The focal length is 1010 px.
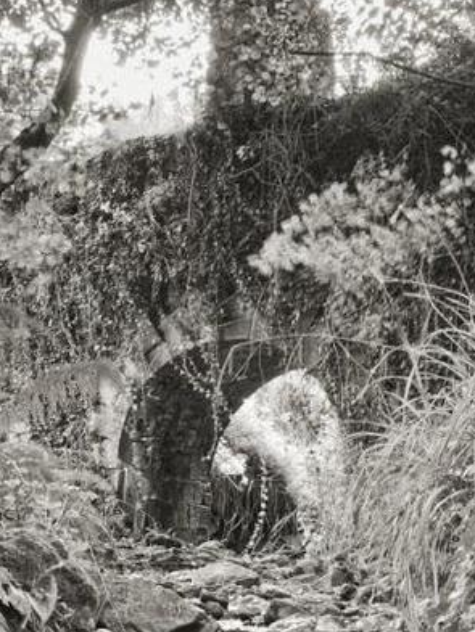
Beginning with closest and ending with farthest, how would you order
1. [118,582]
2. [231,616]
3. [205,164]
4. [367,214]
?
[118,582]
[231,616]
[367,214]
[205,164]

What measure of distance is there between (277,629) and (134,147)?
5358 millimetres

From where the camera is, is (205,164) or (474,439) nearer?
(474,439)

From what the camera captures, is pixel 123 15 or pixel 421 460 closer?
pixel 421 460

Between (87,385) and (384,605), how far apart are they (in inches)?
76.2

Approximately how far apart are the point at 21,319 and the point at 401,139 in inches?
180

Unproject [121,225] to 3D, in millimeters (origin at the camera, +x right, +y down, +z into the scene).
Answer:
(-1028, -797, 8953)

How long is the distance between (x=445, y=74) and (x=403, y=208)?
1.18m

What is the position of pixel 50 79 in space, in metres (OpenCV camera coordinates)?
(-1.18, -1.49, 6.41)

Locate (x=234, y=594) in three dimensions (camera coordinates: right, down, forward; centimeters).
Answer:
(-2, 176, 628)

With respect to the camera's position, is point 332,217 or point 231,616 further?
point 332,217

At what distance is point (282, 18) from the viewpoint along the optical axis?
7572mm

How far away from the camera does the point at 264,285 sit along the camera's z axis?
800 centimetres

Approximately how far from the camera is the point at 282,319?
7.80 m

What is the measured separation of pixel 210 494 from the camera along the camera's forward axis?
9.37 metres

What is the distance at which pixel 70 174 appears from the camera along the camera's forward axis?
7599 millimetres

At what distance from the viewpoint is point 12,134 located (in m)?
6.58

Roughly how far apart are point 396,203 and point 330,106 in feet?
4.09

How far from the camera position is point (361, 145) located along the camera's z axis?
25.1ft

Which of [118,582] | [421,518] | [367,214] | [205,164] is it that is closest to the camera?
[421,518]

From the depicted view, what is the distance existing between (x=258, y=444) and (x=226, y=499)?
1122mm

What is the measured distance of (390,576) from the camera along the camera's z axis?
338cm

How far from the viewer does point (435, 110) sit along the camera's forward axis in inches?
283
